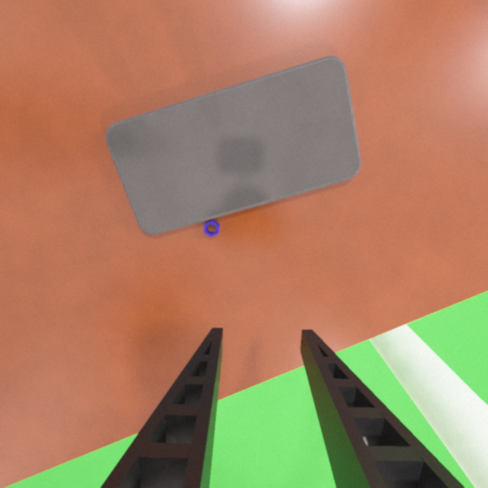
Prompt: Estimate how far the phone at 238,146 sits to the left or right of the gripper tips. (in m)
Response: Left by 0.011 m

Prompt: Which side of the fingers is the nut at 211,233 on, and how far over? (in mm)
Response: Left by 29 mm

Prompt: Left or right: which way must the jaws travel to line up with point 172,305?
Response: Left

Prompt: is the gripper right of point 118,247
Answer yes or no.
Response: Yes

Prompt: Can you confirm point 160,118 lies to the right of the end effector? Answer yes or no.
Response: No

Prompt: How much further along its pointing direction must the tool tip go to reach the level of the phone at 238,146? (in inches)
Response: Roughly 2.8 in

